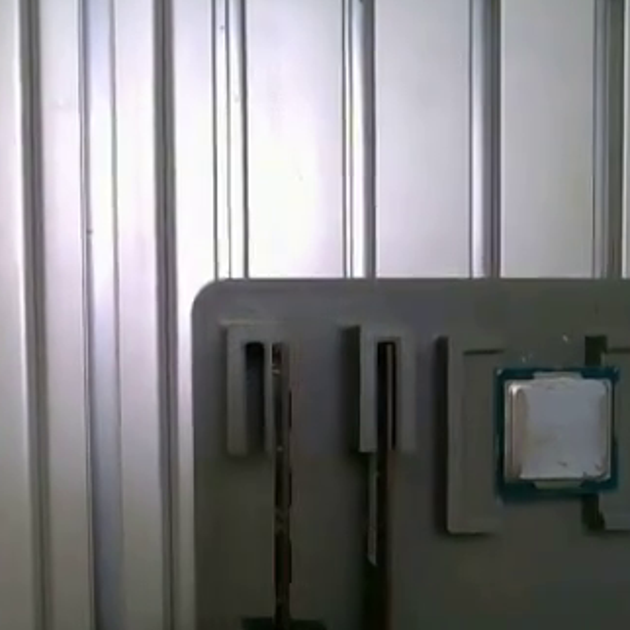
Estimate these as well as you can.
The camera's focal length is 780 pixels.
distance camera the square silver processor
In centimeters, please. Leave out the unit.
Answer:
22
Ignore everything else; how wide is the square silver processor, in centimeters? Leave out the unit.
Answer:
3
